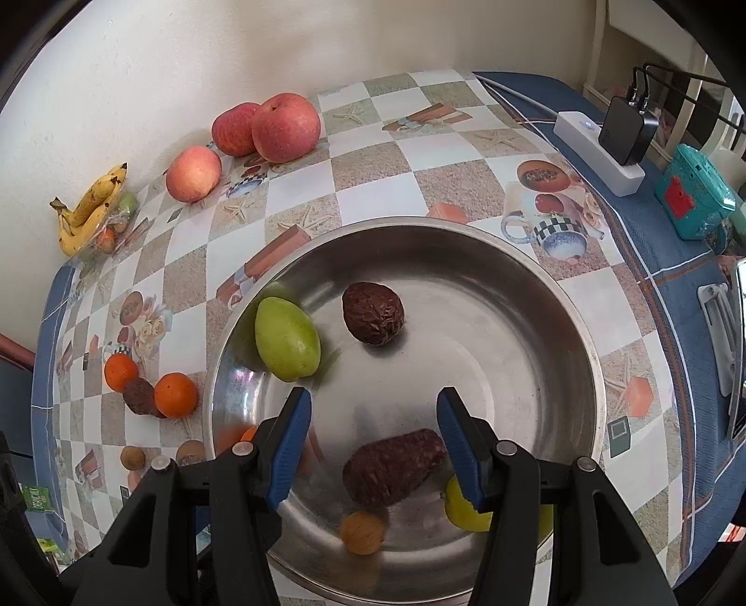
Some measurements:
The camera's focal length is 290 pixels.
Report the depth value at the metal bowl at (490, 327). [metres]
0.165 metres
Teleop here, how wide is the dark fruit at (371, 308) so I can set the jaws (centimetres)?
3.5 centimetres
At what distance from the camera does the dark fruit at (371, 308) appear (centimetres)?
15.8 centimetres
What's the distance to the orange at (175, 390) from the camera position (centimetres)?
16.7 centimetres
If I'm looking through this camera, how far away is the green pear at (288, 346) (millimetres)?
153 millimetres
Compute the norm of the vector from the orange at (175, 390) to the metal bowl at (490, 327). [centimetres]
22.0 centimetres
